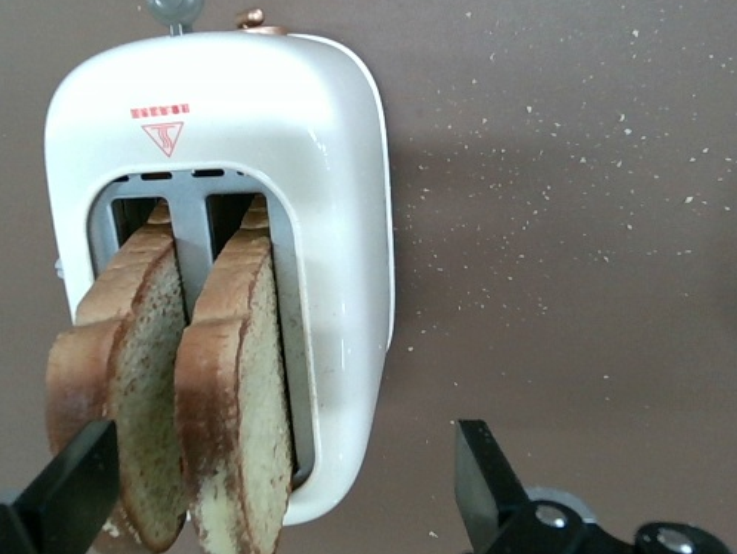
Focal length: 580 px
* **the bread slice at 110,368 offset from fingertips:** 2 inches to the left, 1 inch up, 1 inch forward
